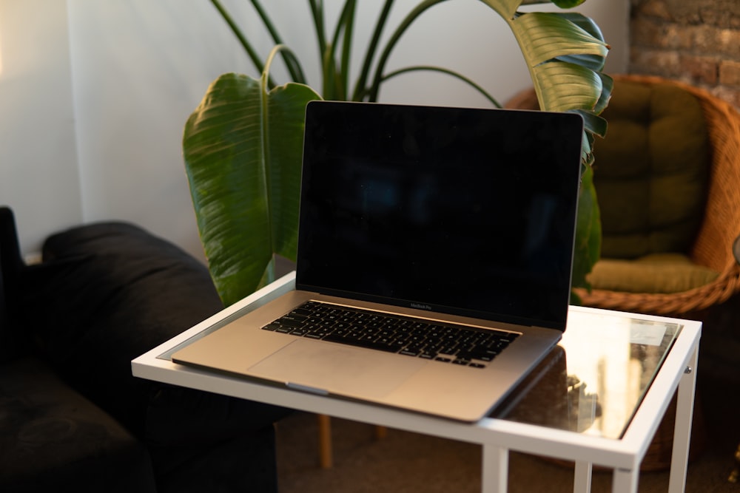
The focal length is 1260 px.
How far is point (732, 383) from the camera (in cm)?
255.1
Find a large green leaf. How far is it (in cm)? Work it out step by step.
Position in the image: (245, 178)
Endpoints: (240, 298), (251, 78)
Size in the image = sqrt((251 - 240)^2 + (298 - 78)^2) = 220 px
True size: about 30.2 cm
Depth = focal length * true size / size in the image = 1260 * 30.2 / 220 = 173.0 cm
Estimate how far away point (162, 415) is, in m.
1.731
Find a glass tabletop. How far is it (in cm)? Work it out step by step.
Position in the image: (593, 375)
Endpoints: (493, 417), (678, 324)
Size in the image = sqrt((678 - 493)^2 + (417 - 324)^2) = 207 px
True size: about 22.4 cm
Depth = focal length * true size / size in the image = 1260 * 22.4 / 207 = 136.3 cm
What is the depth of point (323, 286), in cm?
152.9
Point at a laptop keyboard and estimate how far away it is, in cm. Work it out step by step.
Position in the image: (395, 332)
Endpoints: (268, 324), (504, 348)
Size in the image = sqrt((504 - 268)^2 + (348 - 324)^2) = 237 px
True size: about 26.6 cm
Depth = focal length * true size / size in the image = 1260 * 26.6 / 237 = 141.4 cm
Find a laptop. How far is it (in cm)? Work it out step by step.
Position in the image: (417, 258)
Endpoints: (266, 382), (580, 122)
Size in the image = sqrt((580 - 266)^2 + (382 - 122)^2) = 408 px
True size: about 46.4 cm
Depth = focal length * true size / size in the image = 1260 * 46.4 / 408 = 143.3 cm
